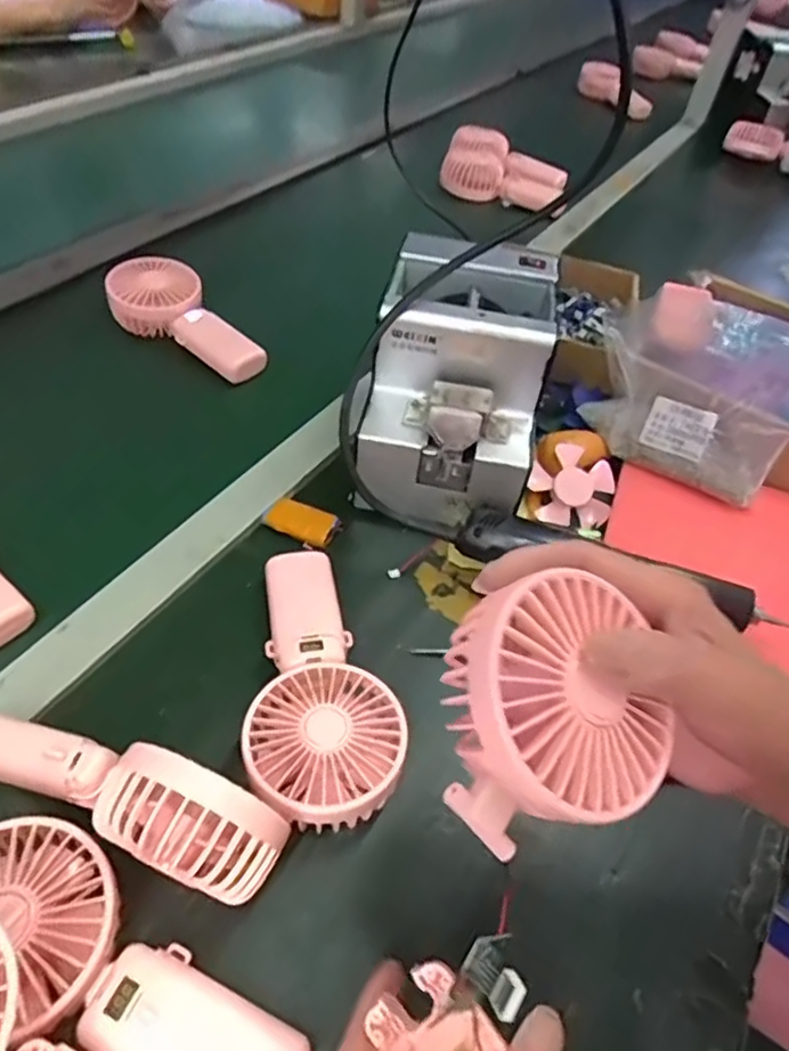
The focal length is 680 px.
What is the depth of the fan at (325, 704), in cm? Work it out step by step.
Opposite edges: (327, 555), (290, 822)
Actual size ≈ 16.6 cm
Size in pixels = √((327 - 290)² + (822 - 555)²) = 270 px
Depth = focal length · actual size / size in pixels = 680 · 16.6 / 270 = 41.8 cm
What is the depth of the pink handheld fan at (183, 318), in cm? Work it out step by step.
Opposite edges: (105, 276), (267, 358)
Actual size ≈ 18.0 cm
Size in pixels = √((267 - 105)² + (358 - 276)²) = 182 px
Depth = focal length · actual size / size in pixels = 680 · 18.0 / 182 = 67.3 cm
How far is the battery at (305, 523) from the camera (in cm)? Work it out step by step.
Opposite edges: (271, 507), (332, 537)
Actual size ≈ 5.2 cm
Size in pixels = √((332 - 271)² + (537 - 507)²) = 68 px
Depth = focal length · actual size / size in pixels = 680 · 5.2 / 68 = 52.0 cm
